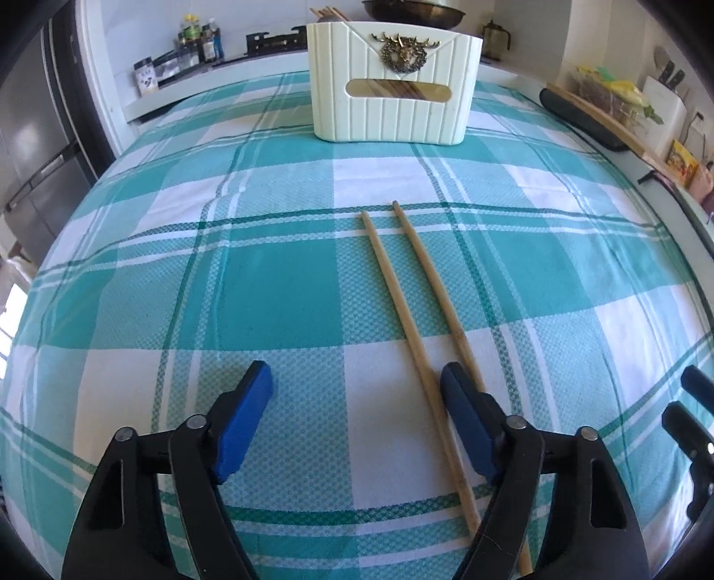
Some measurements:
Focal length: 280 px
Camera distance of the surface at column 377, row 486? Use a full sentence.

Along the camera's viewing axis, the surface at column 377, row 486 is 0.090 m out.

What's the depth to the surface at column 316, row 167? Use a full sentence.

In camera coordinates, the surface at column 316, row 167 has a depth of 0.210 m.

What distance separates the surface at column 222, row 412 from the camera? Use a full sentence.

Looking through the camera, the surface at column 222, row 412 is about 0.076 m away.

How long would a straight line from the surface at column 194, row 166 to the surface at column 267, row 225 be? Use a full sentence.

The surface at column 194, row 166 and the surface at column 267, row 225 are 0.151 m apart.

Can you estimate how far the surface at column 316, row 167 is from the surface at column 126, row 327? Use a full sentence.

The distance from the surface at column 126, row 327 to the surface at column 316, row 167 is 0.187 m.

Length of the straight line joining the surface at column 333, row 144 and the surface at column 222, row 412? Use a full sentence.

Measured point to point, the surface at column 333, row 144 and the surface at column 222, row 412 are 0.243 m apart.

